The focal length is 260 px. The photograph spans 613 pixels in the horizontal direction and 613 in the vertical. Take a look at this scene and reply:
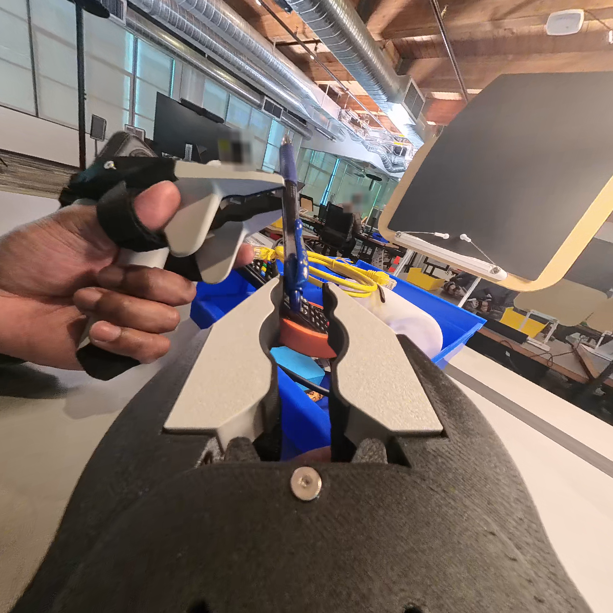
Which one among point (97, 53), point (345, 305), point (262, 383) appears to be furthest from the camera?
point (97, 53)

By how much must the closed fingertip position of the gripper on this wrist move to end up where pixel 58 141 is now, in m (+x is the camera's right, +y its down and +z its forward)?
(-4.276, -2.833, 4.291)

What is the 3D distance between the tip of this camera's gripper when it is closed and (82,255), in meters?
0.133

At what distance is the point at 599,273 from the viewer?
50.41 inches

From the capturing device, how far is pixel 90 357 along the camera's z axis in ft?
0.502

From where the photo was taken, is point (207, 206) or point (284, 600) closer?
point (284, 600)

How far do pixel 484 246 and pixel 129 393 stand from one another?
1.790ft

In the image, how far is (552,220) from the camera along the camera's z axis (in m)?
0.405

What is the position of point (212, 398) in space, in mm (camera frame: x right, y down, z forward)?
(-25, 25, 70)

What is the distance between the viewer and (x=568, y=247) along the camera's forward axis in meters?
0.390

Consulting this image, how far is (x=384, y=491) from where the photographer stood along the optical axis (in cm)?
4.9

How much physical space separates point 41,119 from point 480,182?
6.618m

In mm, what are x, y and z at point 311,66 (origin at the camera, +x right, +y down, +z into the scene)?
(93, -4506, 4830)

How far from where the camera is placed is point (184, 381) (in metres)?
0.074

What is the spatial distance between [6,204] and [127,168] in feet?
1.658

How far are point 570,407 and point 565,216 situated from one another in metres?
0.310

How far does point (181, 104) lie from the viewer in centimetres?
470.2

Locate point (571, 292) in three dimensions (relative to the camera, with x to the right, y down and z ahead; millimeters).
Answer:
(1394, -75, 1354)

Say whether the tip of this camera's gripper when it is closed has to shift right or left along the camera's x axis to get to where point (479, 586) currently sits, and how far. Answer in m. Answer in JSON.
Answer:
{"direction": "right", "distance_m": 0.028}

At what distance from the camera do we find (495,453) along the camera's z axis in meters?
0.060

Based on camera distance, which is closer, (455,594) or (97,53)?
(455,594)

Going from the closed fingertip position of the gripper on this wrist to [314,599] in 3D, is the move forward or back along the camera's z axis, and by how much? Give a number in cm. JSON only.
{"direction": "back", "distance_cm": 11.4}

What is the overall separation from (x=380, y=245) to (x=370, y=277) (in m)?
4.153

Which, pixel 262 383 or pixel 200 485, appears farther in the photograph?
pixel 262 383

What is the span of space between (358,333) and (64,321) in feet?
0.585

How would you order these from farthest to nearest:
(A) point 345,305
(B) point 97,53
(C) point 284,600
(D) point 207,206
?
1. (B) point 97,53
2. (D) point 207,206
3. (A) point 345,305
4. (C) point 284,600

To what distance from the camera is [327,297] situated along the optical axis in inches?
4.89
